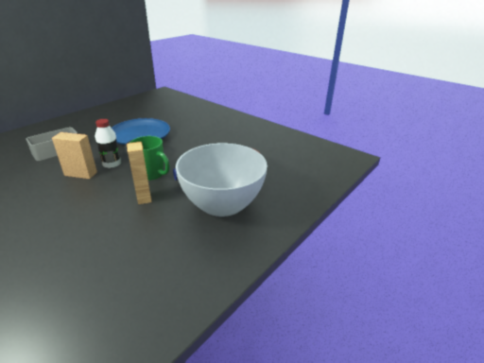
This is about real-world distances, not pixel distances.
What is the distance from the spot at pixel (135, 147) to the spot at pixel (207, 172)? approximately 18.6 cm
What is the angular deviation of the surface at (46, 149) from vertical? approximately 0 deg
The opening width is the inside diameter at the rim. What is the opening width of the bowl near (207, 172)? approximately 19.1 cm
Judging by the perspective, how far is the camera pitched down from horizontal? approximately 33 deg
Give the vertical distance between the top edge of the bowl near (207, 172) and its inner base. approximately 10.2 cm
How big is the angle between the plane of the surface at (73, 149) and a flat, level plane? approximately 90 deg
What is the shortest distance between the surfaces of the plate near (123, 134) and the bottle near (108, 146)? approximately 5.6 cm
